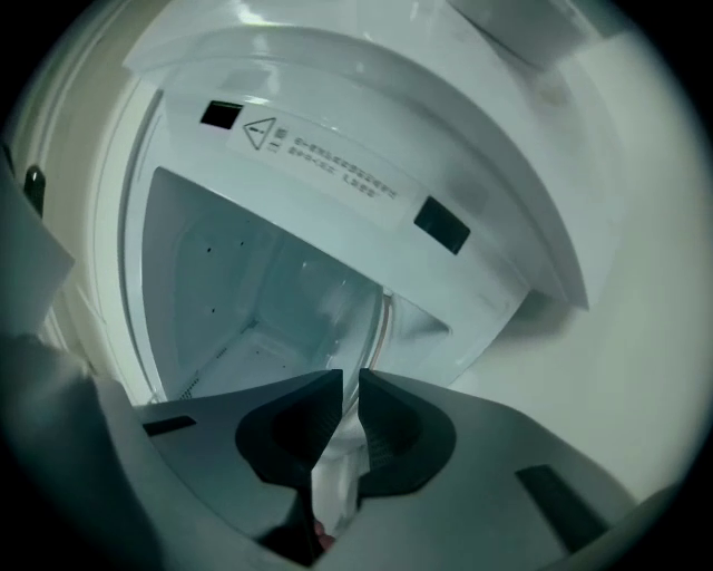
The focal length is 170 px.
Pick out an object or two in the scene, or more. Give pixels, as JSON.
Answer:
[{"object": "turntable plate", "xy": [333, 305]}]

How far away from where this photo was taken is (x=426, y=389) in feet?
0.24

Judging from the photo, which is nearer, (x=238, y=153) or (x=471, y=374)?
(x=238, y=153)

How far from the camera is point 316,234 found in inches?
2.46

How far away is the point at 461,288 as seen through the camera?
0.216ft

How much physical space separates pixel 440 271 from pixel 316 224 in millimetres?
52

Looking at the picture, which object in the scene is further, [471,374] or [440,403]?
[471,374]

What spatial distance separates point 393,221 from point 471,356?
0.264 feet

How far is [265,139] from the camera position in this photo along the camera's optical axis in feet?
0.16

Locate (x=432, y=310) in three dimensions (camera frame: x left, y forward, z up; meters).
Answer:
(-0.034, 0.071, -0.011)

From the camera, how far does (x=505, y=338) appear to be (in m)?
0.08

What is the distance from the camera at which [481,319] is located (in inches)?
2.76

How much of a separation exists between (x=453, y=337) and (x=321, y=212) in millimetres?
84

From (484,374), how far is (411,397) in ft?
0.19

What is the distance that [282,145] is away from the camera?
0.05m

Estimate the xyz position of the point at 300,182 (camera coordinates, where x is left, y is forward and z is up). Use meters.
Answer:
(0.020, 0.055, 0.038)

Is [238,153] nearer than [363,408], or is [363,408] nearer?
[238,153]

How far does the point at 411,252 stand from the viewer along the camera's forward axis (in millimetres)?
62
